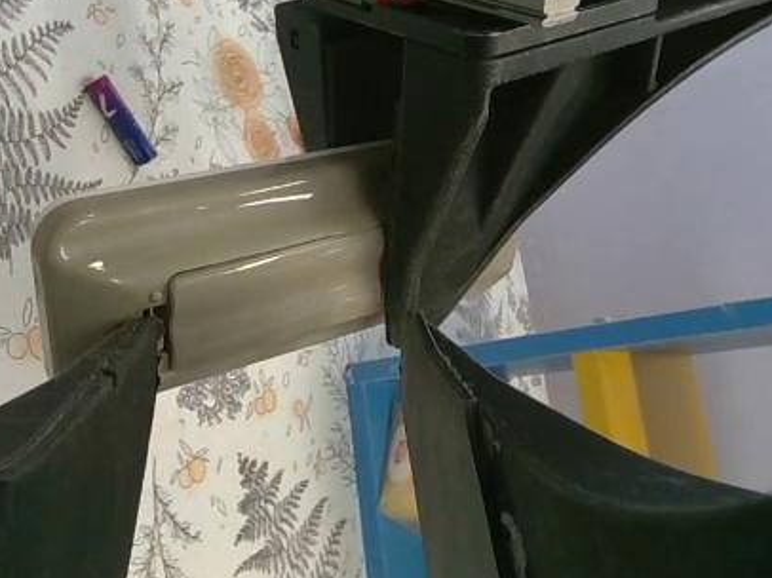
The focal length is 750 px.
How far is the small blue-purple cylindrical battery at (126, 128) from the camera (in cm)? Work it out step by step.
Actual span ≈ 4.2 cm
Edges: (94, 80), (148, 160)
Span in the image = √((148 − 94)² + (160 − 80)²) = 97 px
Depth = focal length × actual span / span in the image = 750 × 4.2 / 97 = 32.5 cm
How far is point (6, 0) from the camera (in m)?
0.31
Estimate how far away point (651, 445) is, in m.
0.38
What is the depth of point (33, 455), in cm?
8.0
